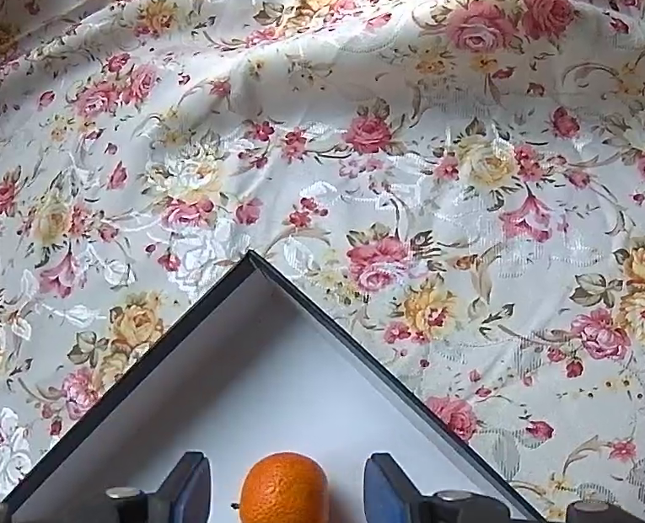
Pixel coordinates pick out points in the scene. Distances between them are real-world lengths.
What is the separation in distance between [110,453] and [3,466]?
6.9 centimetres

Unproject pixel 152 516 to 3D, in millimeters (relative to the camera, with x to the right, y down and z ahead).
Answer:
(-27, 40, 92)

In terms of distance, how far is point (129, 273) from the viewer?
0.986 ft

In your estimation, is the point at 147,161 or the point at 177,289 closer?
the point at 177,289

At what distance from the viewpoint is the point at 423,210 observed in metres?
0.286

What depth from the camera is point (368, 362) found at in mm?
224

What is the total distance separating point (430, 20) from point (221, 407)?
0.196 meters

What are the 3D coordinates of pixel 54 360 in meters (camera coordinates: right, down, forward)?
(-0.134, 0.048, 0.292)

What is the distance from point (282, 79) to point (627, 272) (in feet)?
0.611

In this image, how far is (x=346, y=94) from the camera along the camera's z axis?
12.00 inches

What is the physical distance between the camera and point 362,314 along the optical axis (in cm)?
27.2

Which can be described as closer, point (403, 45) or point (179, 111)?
point (403, 45)

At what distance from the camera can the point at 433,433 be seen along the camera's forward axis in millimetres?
225

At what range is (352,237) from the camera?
0.287 metres

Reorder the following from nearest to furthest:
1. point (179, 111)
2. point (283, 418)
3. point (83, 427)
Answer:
point (83, 427), point (283, 418), point (179, 111)

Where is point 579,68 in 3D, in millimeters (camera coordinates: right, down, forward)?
(122, -93, 272)

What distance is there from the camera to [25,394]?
0.288 m

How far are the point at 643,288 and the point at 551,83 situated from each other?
0.348 ft

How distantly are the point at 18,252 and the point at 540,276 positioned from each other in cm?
27.1

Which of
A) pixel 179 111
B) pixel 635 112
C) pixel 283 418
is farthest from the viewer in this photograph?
pixel 179 111

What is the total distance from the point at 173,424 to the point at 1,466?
0.332 feet

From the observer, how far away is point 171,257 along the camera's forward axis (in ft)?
0.982

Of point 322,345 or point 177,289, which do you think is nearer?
point 322,345
